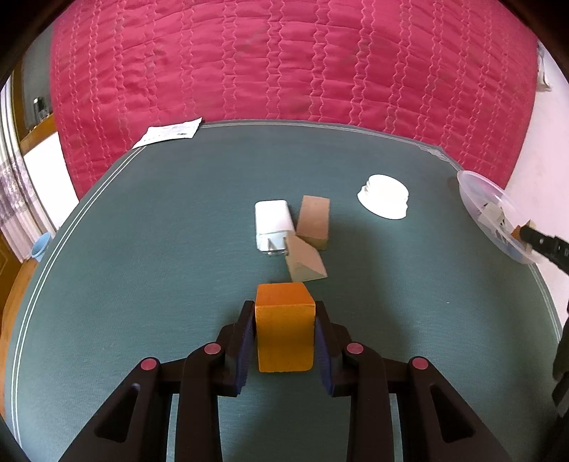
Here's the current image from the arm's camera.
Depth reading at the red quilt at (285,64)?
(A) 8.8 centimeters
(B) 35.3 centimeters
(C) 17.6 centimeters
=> (B) 35.3 centimeters
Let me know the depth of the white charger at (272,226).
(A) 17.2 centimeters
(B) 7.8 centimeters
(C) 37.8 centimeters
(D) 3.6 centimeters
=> (A) 17.2 centimeters
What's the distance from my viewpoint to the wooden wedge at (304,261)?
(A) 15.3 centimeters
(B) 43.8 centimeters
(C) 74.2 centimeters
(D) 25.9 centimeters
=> (A) 15.3 centimeters
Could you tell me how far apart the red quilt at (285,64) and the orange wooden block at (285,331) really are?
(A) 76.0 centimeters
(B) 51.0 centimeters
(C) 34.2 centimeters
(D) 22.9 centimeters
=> (B) 51.0 centimeters
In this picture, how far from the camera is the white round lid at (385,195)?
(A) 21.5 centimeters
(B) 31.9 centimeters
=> (A) 21.5 centimeters
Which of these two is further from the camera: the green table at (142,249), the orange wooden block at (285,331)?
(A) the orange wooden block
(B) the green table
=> (B) the green table
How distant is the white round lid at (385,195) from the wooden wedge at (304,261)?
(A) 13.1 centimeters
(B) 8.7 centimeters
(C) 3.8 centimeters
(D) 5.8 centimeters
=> (A) 13.1 centimeters
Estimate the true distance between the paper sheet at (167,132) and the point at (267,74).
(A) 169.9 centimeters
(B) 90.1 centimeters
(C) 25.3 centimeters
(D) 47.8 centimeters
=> (C) 25.3 centimeters
